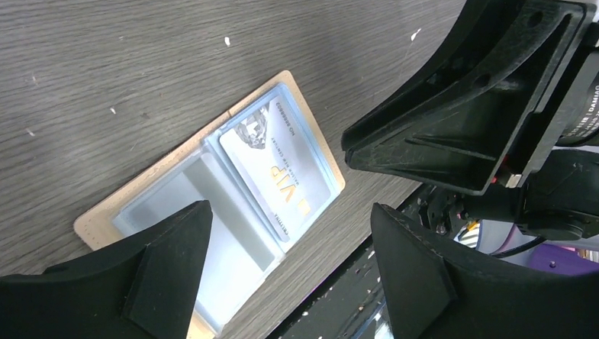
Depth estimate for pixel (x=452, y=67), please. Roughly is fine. Around 19 centimetres.
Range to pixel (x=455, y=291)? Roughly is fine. Around 7 centimetres.
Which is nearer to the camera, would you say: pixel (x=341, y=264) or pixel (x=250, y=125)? Pixel (x=250, y=125).
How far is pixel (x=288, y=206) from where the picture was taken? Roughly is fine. Around 23 centimetres.
